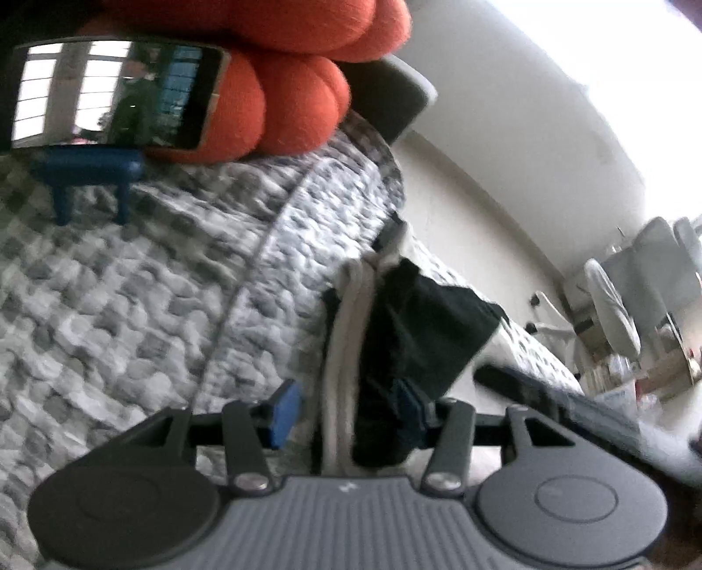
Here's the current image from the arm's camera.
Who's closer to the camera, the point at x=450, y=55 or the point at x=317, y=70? The point at x=317, y=70.
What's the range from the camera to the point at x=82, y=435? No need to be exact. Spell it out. Twelve centimetres.
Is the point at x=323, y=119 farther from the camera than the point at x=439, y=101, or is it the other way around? The point at x=439, y=101.
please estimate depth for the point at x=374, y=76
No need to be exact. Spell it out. Forty-one centimetres.
